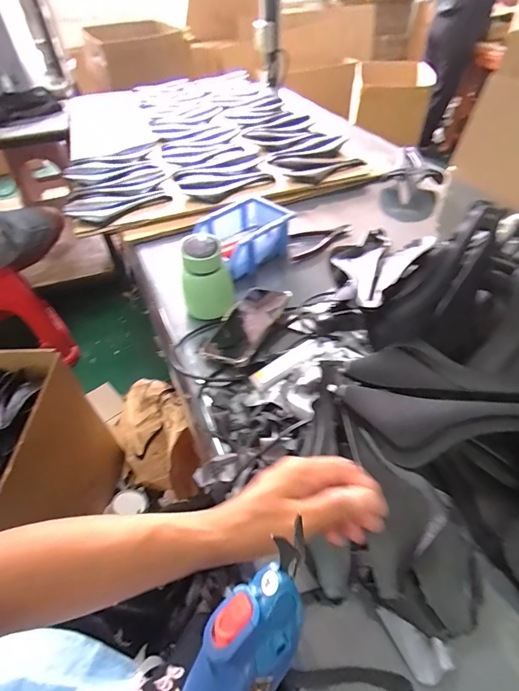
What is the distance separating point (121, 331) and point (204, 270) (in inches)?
56.75

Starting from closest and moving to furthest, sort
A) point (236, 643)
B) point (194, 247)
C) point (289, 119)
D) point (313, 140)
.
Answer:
point (236, 643)
point (194, 247)
point (313, 140)
point (289, 119)

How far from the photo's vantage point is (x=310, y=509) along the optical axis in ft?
0.860

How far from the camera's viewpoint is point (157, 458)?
118.2 cm

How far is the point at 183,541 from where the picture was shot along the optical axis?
268mm

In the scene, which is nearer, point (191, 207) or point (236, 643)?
point (236, 643)

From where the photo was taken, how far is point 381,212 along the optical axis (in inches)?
36.88

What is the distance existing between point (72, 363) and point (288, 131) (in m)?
1.343

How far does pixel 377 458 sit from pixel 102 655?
1.339ft

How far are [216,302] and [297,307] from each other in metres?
0.135

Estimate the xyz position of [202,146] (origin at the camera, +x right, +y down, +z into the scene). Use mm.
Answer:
(-174, -603, 1116)

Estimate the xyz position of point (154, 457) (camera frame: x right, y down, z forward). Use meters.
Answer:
(-0.335, 0.358, 1.179)

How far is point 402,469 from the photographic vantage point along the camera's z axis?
0.372 m

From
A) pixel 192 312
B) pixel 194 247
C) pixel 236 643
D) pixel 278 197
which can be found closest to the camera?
pixel 236 643

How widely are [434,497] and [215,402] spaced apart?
27.8cm

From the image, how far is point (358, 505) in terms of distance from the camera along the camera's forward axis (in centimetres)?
27.0

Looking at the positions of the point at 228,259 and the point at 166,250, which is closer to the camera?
the point at 228,259

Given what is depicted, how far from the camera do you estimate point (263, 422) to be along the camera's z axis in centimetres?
45.7

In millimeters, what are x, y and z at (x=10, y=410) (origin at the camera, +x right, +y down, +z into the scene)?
(-573, 149, 847)

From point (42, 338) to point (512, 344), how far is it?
1.714m

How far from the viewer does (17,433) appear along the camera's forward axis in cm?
80.5

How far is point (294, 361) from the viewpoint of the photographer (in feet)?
1.691

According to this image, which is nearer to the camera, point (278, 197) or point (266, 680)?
point (266, 680)
